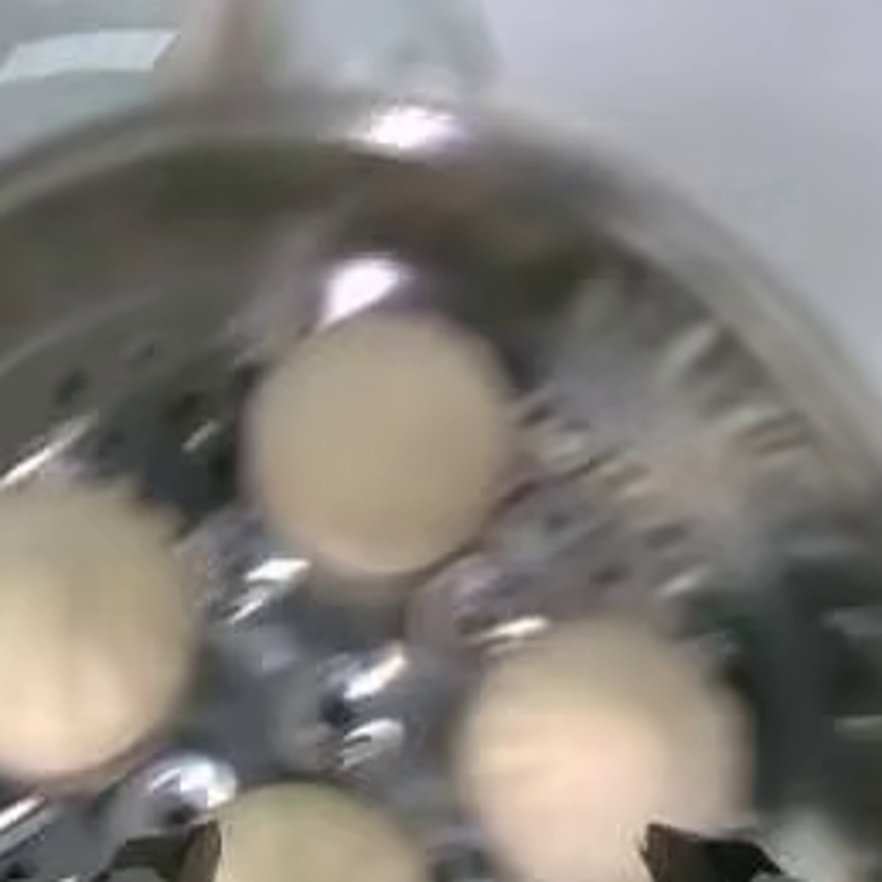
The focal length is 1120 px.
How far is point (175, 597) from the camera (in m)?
0.29
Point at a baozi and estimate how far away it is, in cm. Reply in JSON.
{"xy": [604, 750], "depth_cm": 27.3}
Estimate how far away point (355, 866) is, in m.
0.28
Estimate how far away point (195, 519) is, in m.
0.32
